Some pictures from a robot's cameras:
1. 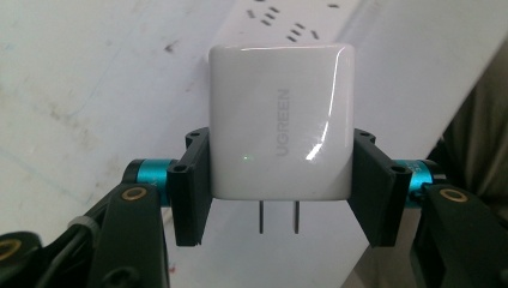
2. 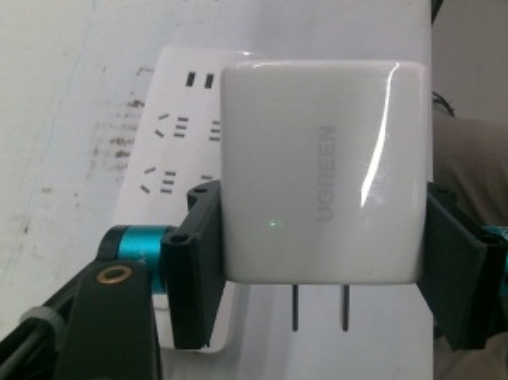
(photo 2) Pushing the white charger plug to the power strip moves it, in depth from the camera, farther
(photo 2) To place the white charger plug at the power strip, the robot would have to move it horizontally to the left in the image.
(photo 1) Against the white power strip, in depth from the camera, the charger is closer.
